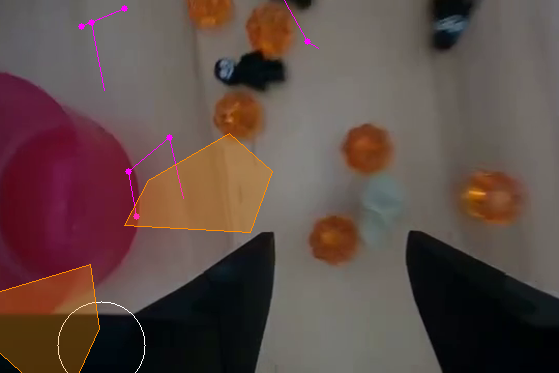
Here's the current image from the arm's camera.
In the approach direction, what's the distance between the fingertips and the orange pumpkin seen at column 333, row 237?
0.051 m
